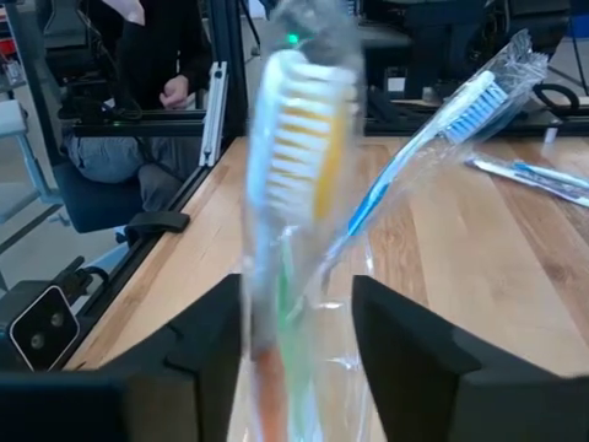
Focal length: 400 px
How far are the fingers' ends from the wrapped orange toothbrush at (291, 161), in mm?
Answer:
about 35 mm
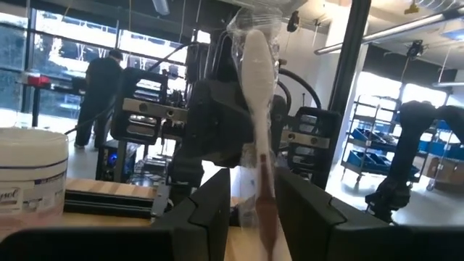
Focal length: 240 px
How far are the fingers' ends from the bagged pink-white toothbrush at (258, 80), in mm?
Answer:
about 44 mm
